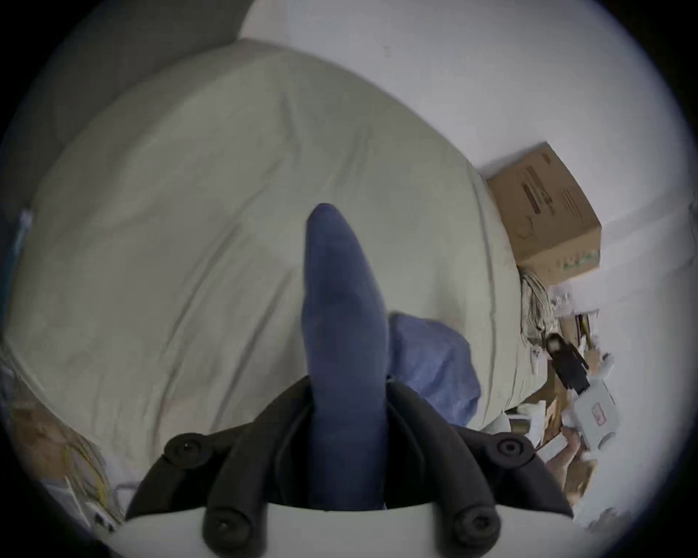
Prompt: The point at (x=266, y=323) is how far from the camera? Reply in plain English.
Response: The picture puts the point at (x=266, y=323) at a depth of 20.4 centimetres.

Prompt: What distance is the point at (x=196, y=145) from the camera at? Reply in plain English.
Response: Along the camera's viewing axis, the point at (x=196, y=145) is 20.8 centimetres out.

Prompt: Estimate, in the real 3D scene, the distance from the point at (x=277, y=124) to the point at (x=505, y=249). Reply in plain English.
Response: Straight-line distance, the point at (x=277, y=124) to the point at (x=505, y=249): 92.4 centimetres.

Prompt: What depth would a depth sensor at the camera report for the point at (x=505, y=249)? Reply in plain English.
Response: The point at (x=505, y=249) is at a depth of 73.3 centimetres.

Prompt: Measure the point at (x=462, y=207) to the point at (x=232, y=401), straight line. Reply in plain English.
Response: The segment joining the point at (x=462, y=207) and the point at (x=232, y=401) has a length of 71.3 centimetres.

